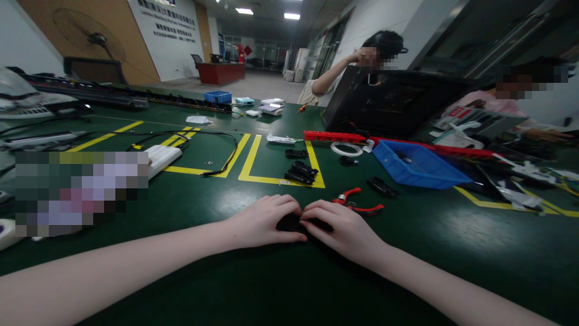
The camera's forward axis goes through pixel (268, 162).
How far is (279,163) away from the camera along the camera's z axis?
0.388 meters

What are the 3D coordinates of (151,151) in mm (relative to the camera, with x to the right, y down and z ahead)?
(-280, -35, 347)

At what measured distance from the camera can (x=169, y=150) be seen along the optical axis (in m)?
0.357

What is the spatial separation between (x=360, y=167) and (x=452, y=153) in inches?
15.41

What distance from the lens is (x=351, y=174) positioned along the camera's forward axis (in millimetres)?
383

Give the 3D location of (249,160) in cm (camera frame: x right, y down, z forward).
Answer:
(-5.2, -0.7, 39.6)

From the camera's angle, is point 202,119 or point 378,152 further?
point 202,119

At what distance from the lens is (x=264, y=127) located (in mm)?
599

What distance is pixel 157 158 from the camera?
331 mm

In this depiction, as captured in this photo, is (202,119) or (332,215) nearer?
(332,215)

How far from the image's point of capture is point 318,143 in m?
0.523

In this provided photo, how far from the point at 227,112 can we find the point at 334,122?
1.623ft

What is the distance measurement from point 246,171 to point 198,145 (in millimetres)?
199

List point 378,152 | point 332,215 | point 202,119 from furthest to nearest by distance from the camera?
1. point 202,119
2. point 378,152
3. point 332,215

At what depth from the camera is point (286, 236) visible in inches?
8.38

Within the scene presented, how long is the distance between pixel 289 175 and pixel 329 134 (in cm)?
26.6

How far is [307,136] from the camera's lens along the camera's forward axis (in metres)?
0.491

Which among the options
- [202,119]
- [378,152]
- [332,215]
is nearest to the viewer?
[332,215]

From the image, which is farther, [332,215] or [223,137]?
[223,137]

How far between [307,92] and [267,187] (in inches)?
53.80

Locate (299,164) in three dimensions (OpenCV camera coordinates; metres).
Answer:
(0.081, 0.005, 0.381)

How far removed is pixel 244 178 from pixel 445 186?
0.480 m

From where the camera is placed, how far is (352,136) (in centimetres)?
49.0
